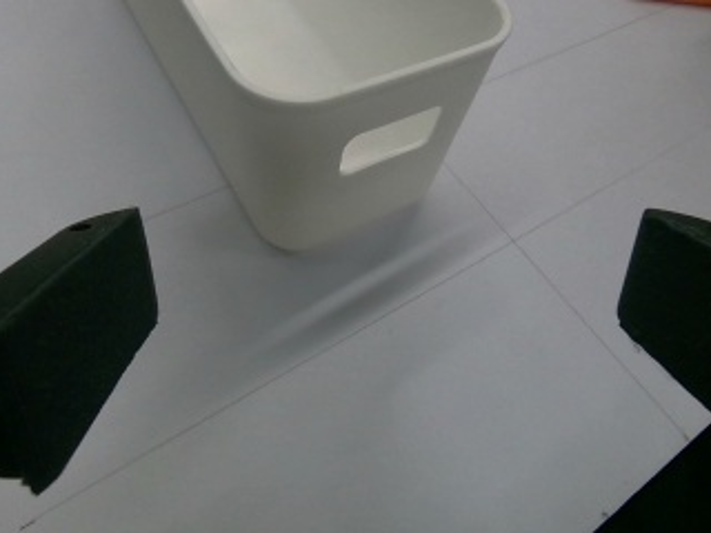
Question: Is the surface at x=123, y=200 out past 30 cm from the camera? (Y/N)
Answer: N

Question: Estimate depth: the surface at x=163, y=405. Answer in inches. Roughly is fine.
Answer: roughly 7 in

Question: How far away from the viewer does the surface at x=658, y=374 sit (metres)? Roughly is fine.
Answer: roughly 0.20 m

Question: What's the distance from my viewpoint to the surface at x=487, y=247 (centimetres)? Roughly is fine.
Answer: roughly 23 cm

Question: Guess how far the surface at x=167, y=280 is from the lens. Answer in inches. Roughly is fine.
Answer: roughly 8 in

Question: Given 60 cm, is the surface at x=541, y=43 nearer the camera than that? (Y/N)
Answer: Y

